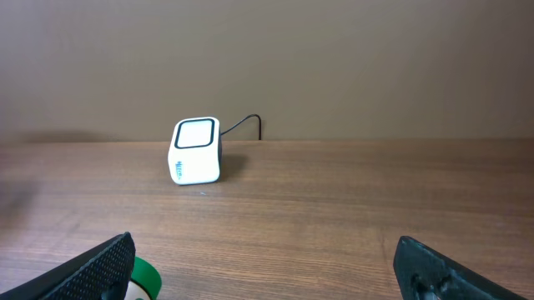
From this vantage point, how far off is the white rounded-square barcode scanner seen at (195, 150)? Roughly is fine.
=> 482 millimeters.
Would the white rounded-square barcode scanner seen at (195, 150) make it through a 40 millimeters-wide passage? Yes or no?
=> No.
